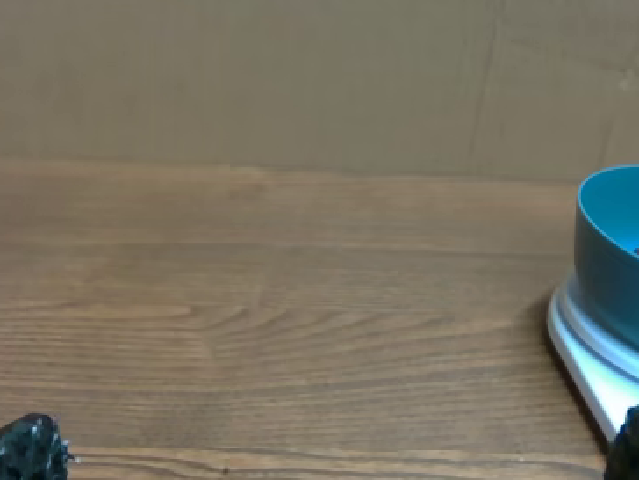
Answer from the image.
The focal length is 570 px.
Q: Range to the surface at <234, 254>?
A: Approx. 18.4 inches.
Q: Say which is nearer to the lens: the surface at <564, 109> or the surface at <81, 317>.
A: The surface at <81, 317>.
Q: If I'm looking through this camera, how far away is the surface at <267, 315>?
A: Approx. 15.6 inches.
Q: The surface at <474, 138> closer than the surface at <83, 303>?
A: No.
